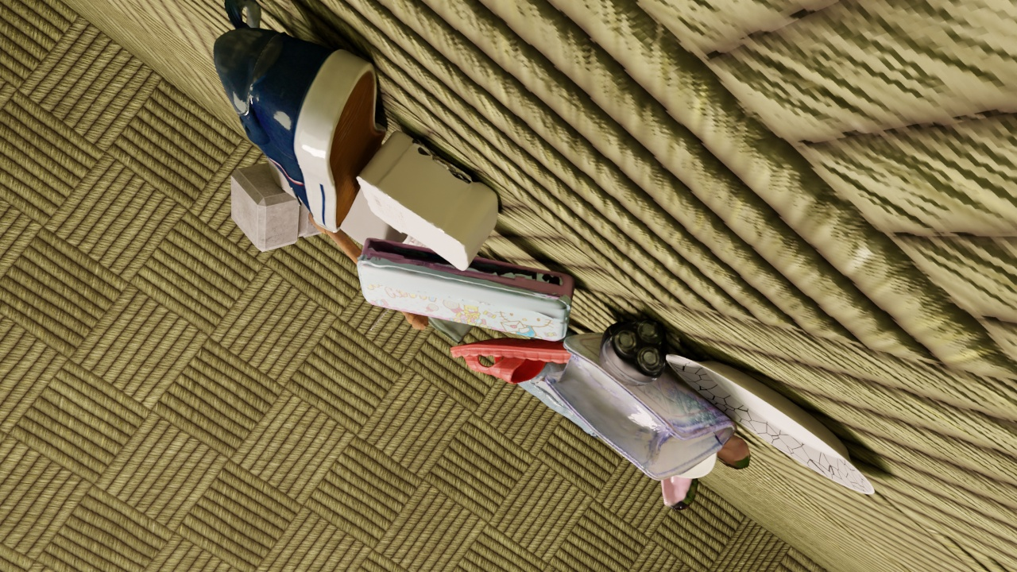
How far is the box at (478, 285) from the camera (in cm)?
71.9
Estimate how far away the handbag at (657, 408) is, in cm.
71.3
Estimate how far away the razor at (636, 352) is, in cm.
65.7
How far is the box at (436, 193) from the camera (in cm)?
61.3
